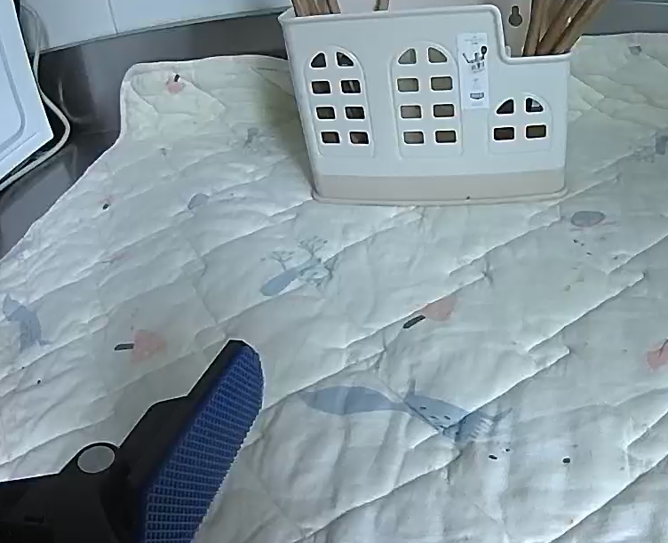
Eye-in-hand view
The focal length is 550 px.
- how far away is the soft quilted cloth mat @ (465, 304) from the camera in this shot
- Around 30.1 centimeters.
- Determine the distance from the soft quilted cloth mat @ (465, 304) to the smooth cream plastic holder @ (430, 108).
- Around 13.3 centimeters, point to point.
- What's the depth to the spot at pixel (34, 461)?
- Looks like 26.6 centimeters.
